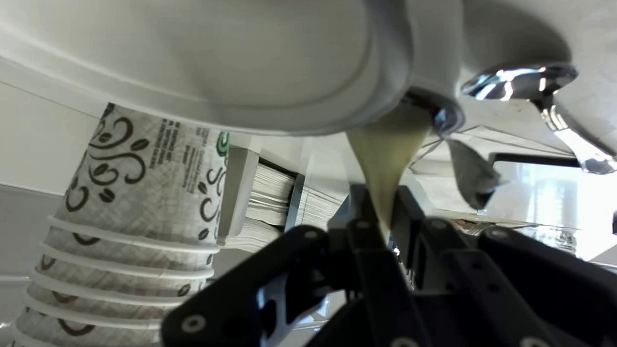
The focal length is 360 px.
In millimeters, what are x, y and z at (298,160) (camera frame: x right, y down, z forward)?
(-13, -17, 468)

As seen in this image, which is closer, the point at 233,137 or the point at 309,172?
the point at 233,137

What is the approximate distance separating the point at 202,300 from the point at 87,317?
0.329ft

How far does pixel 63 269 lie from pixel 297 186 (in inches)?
16.01

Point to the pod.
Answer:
[439, 48]

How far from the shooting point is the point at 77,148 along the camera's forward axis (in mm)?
447

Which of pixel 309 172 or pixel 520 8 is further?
pixel 309 172

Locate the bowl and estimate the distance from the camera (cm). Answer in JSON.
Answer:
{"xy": [216, 67], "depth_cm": 15.3}

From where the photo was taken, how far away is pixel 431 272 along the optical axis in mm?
116

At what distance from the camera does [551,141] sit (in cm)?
23.9

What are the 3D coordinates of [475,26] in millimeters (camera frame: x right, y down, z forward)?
(66, -59, 144)

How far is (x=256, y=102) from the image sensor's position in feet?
0.497

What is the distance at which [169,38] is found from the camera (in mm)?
152

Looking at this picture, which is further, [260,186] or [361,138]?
[260,186]

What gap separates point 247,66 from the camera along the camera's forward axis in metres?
0.149

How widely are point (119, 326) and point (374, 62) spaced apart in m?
0.153

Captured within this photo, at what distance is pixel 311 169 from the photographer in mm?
506

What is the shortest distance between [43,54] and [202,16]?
0.062 metres

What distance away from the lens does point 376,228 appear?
0.409 ft
